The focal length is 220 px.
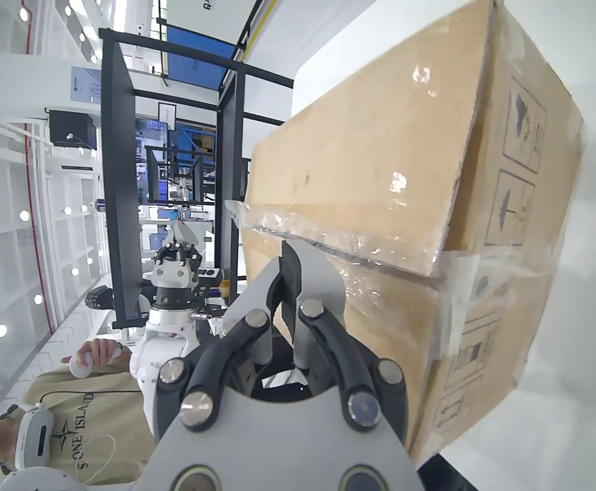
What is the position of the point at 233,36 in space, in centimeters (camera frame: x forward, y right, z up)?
(260.6, -67.6, 260.8)

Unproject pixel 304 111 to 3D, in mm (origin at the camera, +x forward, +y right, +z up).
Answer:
(204, 14, 125)

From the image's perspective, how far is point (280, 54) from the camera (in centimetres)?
201.0

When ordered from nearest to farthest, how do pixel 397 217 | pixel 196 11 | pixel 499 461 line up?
pixel 397 217
pixel 499 461
pixel 196 11

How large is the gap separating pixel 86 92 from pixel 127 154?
9.802 ft

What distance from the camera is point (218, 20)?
241.1cm

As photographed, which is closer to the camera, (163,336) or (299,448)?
(299,448)

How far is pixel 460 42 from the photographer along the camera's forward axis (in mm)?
83

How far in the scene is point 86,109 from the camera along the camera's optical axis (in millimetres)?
2484

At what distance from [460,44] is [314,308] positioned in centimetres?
12.5

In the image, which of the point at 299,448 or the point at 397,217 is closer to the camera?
the point at 299,448

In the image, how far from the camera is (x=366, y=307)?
0.136 meters

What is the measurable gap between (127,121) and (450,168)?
874 mm

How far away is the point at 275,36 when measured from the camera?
2090 mm

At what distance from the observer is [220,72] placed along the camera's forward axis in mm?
3047

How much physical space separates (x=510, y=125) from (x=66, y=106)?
150.43 inches

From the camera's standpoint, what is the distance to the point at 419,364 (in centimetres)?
10.6

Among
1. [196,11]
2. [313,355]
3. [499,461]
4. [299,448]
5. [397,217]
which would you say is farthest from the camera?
[196,11]

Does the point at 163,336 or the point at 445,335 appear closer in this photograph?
the point at 445,335

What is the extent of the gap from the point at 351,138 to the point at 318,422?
14.7 centimetres

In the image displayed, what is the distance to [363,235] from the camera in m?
0.130

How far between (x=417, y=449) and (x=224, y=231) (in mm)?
811

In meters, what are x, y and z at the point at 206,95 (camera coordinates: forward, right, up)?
(3.267, -1.239, 2.276)
